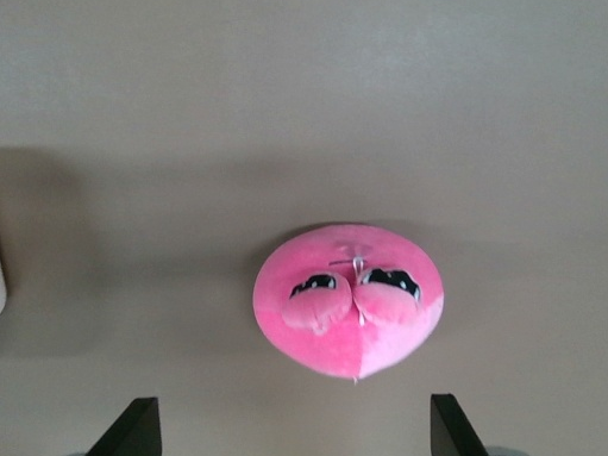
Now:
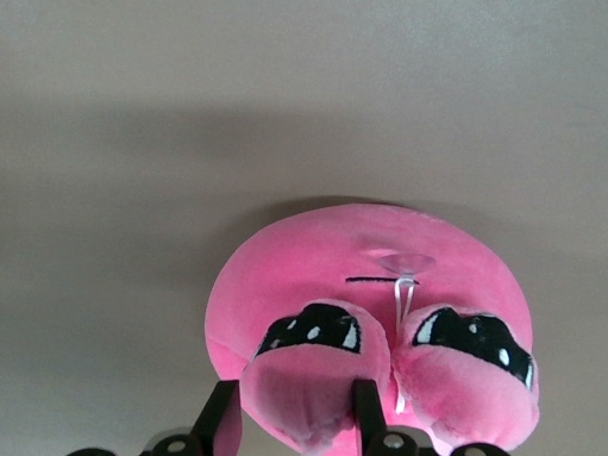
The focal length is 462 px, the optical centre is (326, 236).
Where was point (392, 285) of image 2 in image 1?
[352, 262]
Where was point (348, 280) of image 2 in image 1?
[330, 264]
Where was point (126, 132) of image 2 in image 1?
[195, 198]
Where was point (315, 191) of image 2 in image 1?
[311, 220]
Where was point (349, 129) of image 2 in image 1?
[326, 182]
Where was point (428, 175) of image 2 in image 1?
[377, 203]
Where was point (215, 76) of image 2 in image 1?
[245, 161]
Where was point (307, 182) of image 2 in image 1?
[305, 216]
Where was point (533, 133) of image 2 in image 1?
[435, 172]
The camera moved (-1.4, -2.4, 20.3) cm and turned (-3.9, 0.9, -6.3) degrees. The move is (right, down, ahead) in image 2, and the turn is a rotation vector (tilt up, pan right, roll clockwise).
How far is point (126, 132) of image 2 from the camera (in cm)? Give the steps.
In image 1: (195, 198)
Lens distortion: small
Without the rotation = (195, 198) rotated by (3.9, -0.9, 6.3) degrees = (193, 151)
Parallax in x = 193 - 126 = 67 px
Pixels from centre = 193 - 326 = -133 px
Depth = (focal length * move right - pixels from centre * move ahead) / parallax = (462 * (-1.4) - (-133) * 20.3) / 67 = (-646.8 - (-2699.9)) / 67 = 2053.1 / 67 = 30.6 cm
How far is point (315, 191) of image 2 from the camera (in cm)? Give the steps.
In image 1: (311, 220)
Lens distortion: small
Without the rotation = (311, 220) rotated by (3.9, -0.9, 6.3) degrees = (307, 186)
Parallax in x = 307 - 315 = -8 px, too small to triangulate
Depth ~ 31.5 cm
